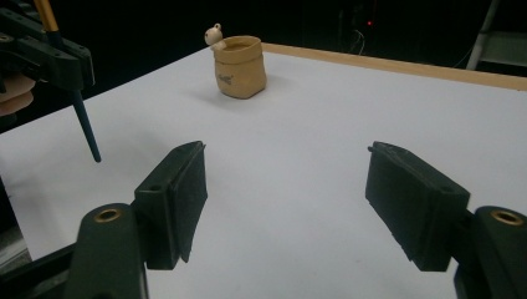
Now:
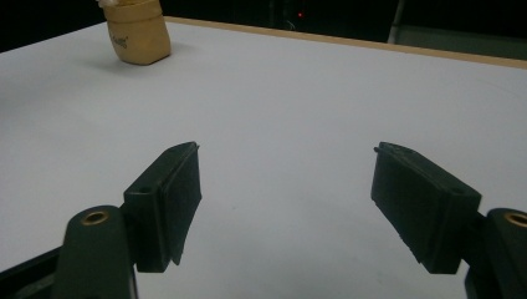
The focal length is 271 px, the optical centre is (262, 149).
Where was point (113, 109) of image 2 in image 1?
[227, 145]
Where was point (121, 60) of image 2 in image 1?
[222, 93]
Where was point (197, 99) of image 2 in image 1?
[299, 138]
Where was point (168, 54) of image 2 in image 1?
[263, 87]
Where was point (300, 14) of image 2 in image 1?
[369, 22]
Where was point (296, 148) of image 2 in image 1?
hidden
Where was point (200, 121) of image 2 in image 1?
[307, 164]
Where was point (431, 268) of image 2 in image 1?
on the gripper
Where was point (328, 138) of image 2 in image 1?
hidden
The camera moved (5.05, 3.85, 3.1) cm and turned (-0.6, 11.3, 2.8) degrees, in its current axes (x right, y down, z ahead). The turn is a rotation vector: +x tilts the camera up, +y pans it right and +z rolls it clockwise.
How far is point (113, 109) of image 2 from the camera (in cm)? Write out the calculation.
Match in image 1: (227, 145)
Lens distortion: small
Corrected for the turn = (227, 145) rotated by (0.6, -11.3, -2.8) degrees = (170, 145)
Parallax in x = 170 - 113 = 57 px
Pixels from centre = 170 - 262 = -92 px
Depth = (focal length * move right - pixels from centre * move ahead) / parallax = (271 * 5.05 - (-92) * 3.1) / 57 = (1368.55 - (-285.2)) / 57 = 1653.75 / 57 = 29.0 cm
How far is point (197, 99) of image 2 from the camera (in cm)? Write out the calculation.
Match in image 1: (299, 138)
Lens distortion: small
Corrected for the turn = (299, 138) rotated by (0.6, -11.3, -2.8) degrees = (245, 135)
Parallax in x = 245 - 197 = 48 px
Pixels from centre = 245 - 262 = -17 px
Depth = (focal length * move right - pixels from centre * move ahead) / parallax = (271 * 5.05 - (-17) * 3.1) / 48 = (1368.55 - (-52.7)) / 48 = 1421.25 / 48 = 29.6 cm
